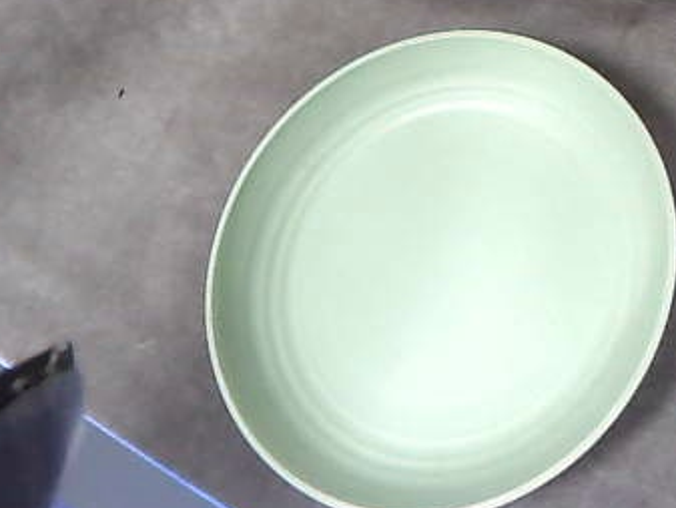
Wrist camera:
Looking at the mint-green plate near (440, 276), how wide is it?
0.199 meters.
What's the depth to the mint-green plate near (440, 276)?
0.376 meters.
